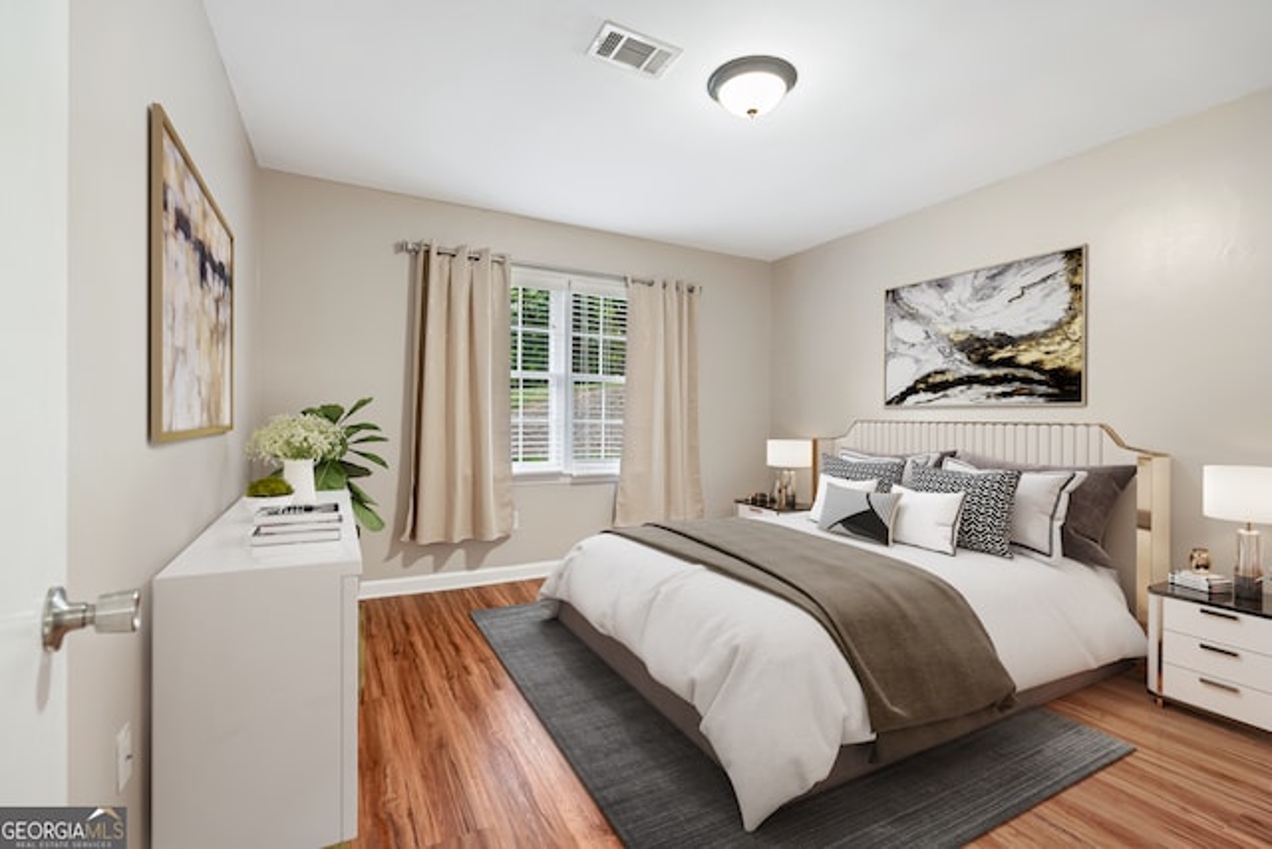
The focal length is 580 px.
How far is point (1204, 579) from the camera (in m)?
2.431
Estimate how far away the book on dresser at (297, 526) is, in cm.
168.0
